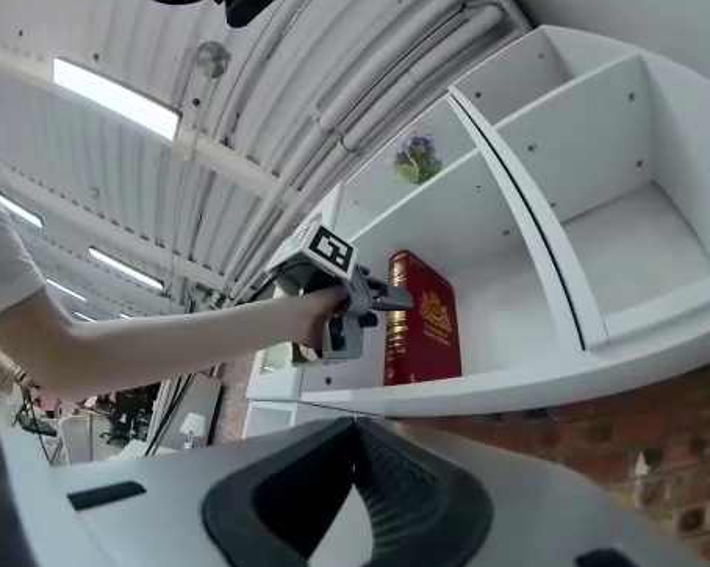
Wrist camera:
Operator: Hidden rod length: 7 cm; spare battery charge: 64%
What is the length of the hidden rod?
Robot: The hidden rod is 7 cm long.
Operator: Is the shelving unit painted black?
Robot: No, it is white.
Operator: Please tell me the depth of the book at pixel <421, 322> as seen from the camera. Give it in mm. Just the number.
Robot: 394
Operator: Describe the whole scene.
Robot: A person's arm reaches toward a white shelving unit, holding a gripper device with a black and white marker on it. A dark red book with gold decoration stands on the shelf, and a small purple and green plant sits in another compartment. The room has a white ribbed ceiling with pipes and long lights, and part of a brick wall is visible.
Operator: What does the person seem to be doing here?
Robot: Handling a book on a shelf with a gripper
